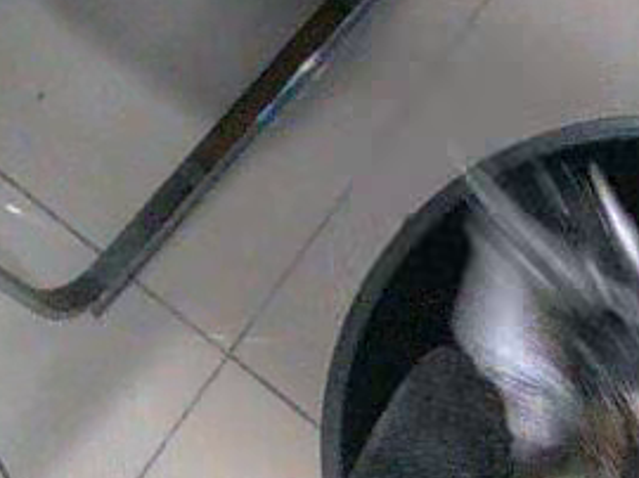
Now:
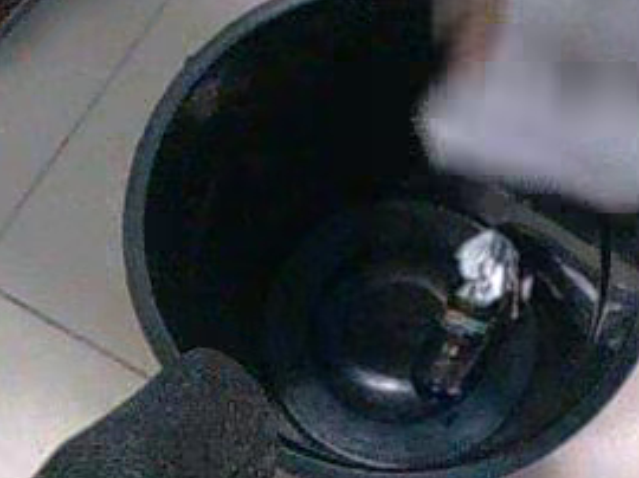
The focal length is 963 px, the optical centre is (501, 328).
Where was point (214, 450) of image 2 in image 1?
on the gripper
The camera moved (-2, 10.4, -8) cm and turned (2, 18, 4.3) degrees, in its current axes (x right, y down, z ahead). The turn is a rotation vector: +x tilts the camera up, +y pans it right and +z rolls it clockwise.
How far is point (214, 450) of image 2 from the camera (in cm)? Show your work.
Match in image 1: it moves with the camera, so can't triangulate
Estimated depth ≈ 8.7 cm
